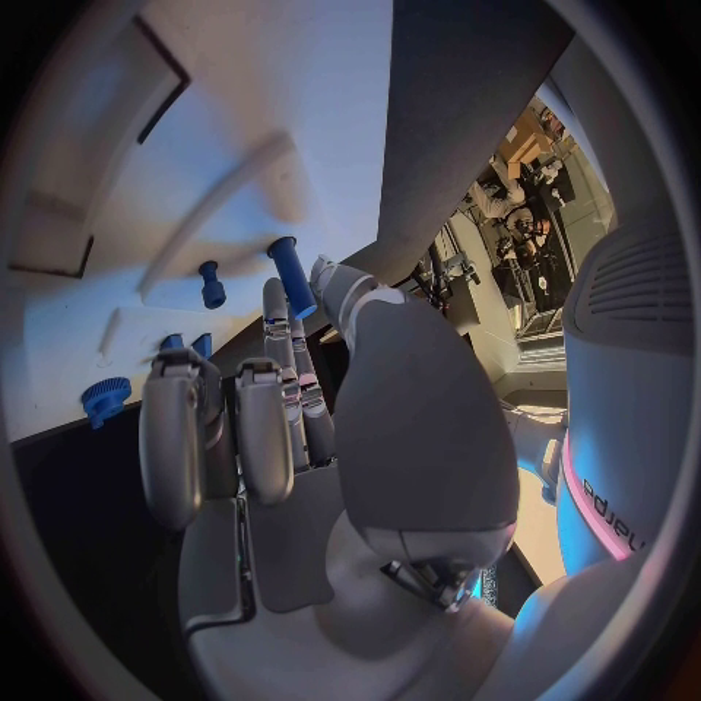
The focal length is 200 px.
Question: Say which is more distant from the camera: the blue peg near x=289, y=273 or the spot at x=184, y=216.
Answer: The blue peg near x=289, y=273 is the farther one.

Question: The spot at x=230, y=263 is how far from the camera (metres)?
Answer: About 0.105 m from the camera.

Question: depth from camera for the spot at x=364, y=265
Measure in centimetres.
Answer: Estimated at 28.6 cm.

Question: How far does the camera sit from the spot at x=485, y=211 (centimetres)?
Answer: Around 171.2 cm.

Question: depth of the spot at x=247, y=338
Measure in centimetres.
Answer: Close to 27.2 cm.

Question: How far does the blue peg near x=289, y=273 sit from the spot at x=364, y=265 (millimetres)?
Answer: Around 196 mm, point to point.

